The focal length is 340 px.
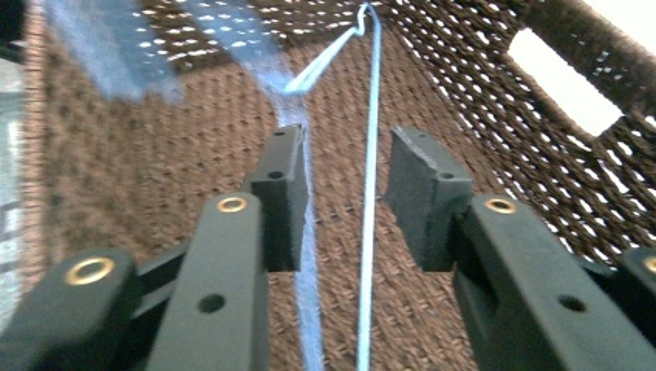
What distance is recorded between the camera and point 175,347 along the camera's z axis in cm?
4.5

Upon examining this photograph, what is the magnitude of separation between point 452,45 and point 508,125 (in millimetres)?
82

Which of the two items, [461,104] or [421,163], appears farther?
[461,104]

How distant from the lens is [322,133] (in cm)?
26.8

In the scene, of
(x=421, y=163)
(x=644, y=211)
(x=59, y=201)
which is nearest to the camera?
(x=421, y=163)

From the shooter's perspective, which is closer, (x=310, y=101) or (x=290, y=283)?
(x=290, y=283)

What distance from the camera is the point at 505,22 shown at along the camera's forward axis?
8.78 inches

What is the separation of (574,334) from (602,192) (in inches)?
7.75

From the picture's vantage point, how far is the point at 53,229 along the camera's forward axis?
109 millimetres

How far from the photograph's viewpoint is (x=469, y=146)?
27.3cm

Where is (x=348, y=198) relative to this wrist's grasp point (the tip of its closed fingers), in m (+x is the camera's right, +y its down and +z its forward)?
(0.010, 0.014, 0.133)

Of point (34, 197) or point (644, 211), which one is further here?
point (644, 211)

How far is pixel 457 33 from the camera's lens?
26.5cm

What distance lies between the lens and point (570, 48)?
0.621 feet

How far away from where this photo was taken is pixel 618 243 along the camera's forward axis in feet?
0.640

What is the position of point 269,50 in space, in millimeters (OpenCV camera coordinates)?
(-54, -126, 311)

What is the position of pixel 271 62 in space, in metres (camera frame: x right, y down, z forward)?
(-0.051, -0.112, 0.304)

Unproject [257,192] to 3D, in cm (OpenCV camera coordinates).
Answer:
(-1.7, 0.2, 8.1)

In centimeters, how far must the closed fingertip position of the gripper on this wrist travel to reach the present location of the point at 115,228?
12.2

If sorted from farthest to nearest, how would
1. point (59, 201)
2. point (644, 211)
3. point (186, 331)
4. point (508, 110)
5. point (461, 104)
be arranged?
point (461, 104)
point (508, 110)
point (644, 211)
point (59, 201)
point (186, 331)

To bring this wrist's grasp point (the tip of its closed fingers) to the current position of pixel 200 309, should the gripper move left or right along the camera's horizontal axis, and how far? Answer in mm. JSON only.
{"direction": "left", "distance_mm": 24}

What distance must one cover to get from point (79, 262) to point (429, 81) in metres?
0.303

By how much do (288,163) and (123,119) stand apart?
19.8 cm

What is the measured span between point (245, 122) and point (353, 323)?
170mm

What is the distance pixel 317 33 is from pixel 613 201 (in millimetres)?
269

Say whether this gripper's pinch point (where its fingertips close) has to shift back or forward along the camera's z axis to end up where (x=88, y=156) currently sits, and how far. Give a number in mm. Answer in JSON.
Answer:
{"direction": "forward", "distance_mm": 46}

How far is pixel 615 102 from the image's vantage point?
177 millimetres
